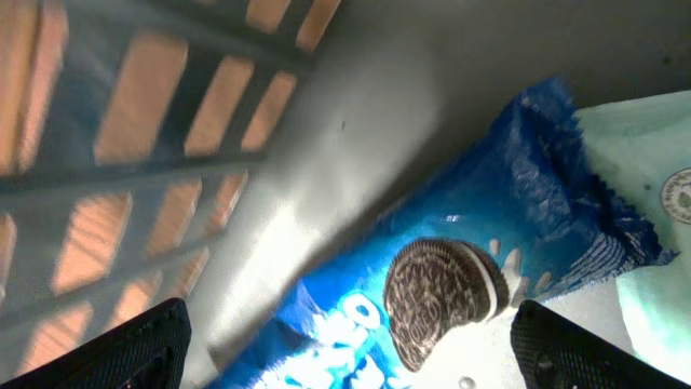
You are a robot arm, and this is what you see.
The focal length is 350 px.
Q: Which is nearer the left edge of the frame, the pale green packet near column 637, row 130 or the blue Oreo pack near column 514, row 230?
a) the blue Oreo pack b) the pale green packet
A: a)
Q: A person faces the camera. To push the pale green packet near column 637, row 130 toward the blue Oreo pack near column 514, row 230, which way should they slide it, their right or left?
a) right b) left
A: a)
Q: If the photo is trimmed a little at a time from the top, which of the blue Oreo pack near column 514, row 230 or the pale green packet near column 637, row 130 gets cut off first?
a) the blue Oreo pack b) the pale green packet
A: b)
